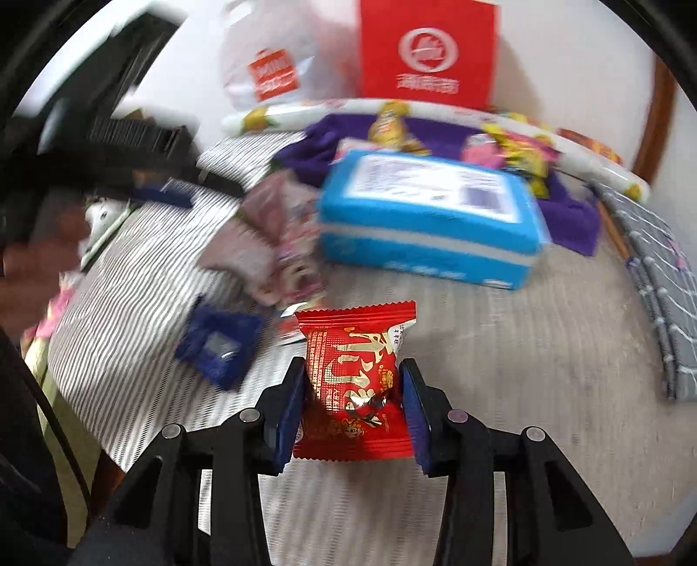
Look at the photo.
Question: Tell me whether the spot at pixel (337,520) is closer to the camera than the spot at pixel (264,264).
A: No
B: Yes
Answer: B

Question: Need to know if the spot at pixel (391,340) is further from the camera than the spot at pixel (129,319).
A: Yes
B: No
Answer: B

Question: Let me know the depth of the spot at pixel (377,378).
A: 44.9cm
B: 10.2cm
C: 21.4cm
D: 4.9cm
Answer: B

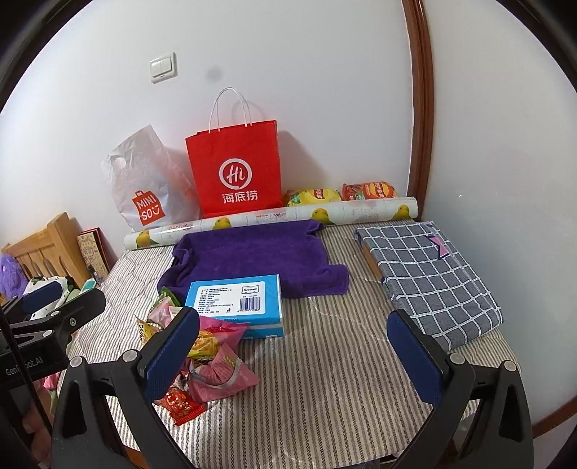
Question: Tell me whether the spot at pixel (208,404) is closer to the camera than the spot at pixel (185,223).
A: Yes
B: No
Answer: A

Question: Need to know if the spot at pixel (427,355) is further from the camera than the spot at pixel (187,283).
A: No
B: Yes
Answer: A

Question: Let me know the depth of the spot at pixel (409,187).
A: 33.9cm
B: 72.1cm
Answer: B

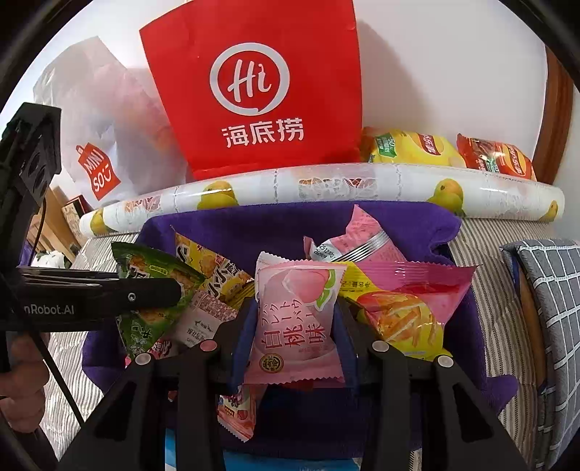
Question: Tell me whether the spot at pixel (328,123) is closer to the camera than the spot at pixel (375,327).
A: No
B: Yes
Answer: A

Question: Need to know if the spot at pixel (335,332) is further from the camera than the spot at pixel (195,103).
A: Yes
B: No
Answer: B

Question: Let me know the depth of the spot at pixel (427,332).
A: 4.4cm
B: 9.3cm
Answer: B

